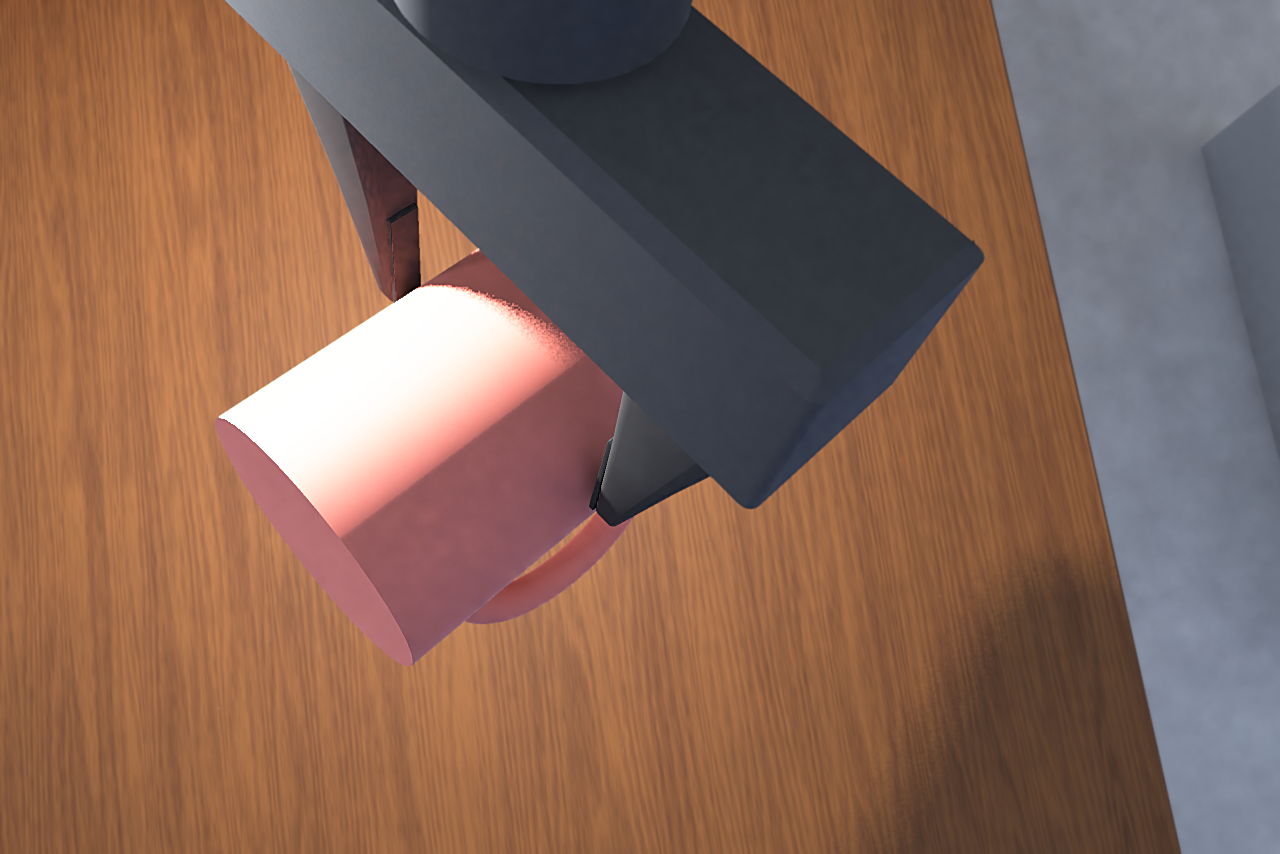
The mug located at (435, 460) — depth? 0.220 metres.
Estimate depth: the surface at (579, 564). 0.309 metres.
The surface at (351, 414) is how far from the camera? 0.220 metres.
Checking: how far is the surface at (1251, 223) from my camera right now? 1.219 metres.
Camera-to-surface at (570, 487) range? 0.241 metres.
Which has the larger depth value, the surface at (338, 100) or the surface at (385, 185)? The surface at (385, 185).
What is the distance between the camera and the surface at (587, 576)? 0.522 metres.
